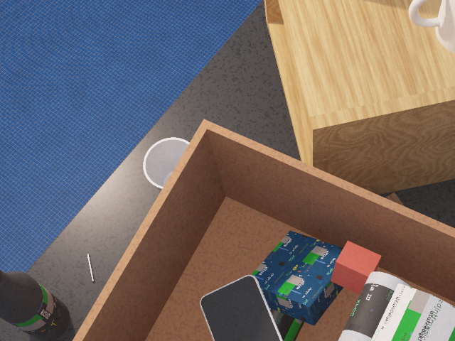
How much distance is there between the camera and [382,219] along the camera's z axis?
0.879 metres

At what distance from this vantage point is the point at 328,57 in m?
0.890

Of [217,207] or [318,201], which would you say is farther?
[217,207]

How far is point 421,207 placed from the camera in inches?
42.05

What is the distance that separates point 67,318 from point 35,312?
0.371 feet

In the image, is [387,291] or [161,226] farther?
[161,226]

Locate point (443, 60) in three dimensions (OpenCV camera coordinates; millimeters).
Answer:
(245, -125, 873)

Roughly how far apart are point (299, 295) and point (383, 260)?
0.155m

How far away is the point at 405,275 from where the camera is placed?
1015 mm

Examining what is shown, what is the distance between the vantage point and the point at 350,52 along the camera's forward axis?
0.889 meters

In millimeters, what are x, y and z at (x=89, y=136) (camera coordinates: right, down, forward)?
(-362, -88, 2017)

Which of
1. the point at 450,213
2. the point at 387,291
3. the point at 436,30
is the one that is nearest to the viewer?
the point at 387,291

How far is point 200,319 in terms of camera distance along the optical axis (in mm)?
1034

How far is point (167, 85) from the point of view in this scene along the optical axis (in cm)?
205.5

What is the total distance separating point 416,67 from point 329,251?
0.248 meters

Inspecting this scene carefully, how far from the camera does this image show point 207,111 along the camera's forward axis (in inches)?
45.74

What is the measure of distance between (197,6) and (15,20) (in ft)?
1.713

